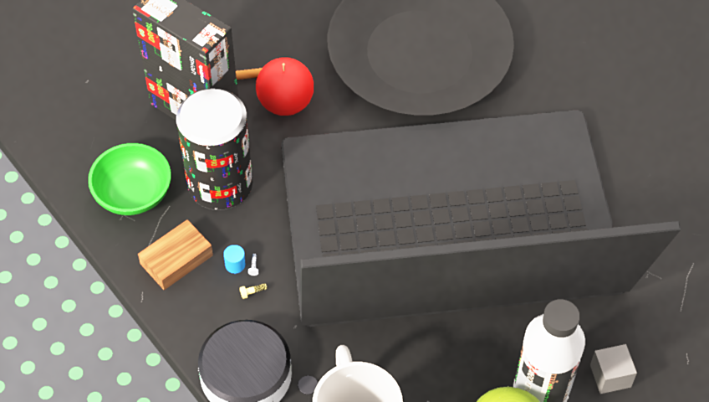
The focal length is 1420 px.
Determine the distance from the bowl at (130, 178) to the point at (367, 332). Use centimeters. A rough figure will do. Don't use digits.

Thirty centimetres.

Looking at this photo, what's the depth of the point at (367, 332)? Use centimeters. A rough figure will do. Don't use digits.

One hundred thirty-five centimetres.

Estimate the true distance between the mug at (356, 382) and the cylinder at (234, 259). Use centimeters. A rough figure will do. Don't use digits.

Twenty centimetres.

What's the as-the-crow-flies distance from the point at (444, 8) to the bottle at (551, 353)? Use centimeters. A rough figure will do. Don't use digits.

Forty-nine centimetres.

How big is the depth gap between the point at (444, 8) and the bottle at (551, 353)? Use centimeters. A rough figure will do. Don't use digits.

Thirty-four centimetres.

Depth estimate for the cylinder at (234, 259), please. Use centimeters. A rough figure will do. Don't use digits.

One hundred thirty-seven centimetres.

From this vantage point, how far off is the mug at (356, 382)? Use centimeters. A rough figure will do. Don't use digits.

One hundred twenty-four centimetres.

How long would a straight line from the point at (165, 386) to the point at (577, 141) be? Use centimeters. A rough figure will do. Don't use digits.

One hundred five centimetres.

